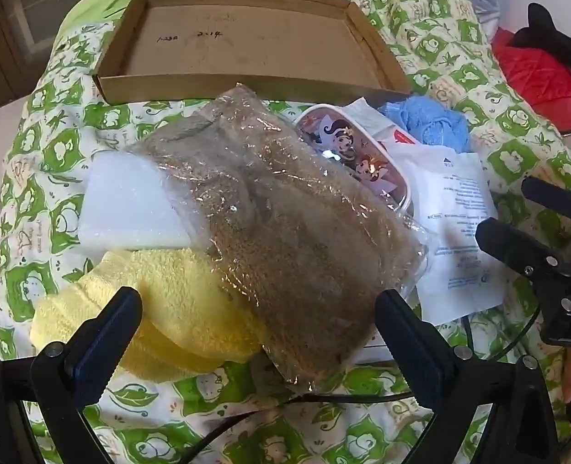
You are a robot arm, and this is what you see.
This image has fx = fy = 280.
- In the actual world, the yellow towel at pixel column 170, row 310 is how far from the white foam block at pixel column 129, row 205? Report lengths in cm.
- 5.9 cm
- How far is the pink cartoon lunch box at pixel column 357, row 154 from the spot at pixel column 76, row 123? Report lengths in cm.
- 22.1 cm
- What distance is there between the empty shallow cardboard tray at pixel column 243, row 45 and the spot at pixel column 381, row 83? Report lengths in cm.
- 16.3 cm
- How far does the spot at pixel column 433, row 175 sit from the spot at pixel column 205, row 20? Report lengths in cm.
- 30.3 cm
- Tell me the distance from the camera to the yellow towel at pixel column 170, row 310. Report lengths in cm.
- 10.9 cm
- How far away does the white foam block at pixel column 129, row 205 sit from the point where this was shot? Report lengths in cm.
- 12.7 cm
